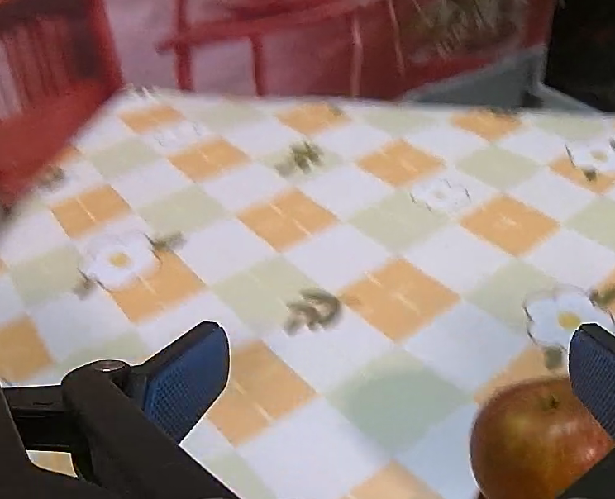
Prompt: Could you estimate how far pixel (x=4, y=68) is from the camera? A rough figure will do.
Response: Roughly 70 centimetres.

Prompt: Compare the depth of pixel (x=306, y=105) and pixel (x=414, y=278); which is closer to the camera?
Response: Pixel (x=414, y=278).

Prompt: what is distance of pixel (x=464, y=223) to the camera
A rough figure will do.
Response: Roughly 43 centimetres.

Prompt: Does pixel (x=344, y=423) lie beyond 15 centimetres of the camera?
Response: Yes.

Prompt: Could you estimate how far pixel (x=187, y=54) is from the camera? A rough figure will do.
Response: Roughly 87 centimetres.

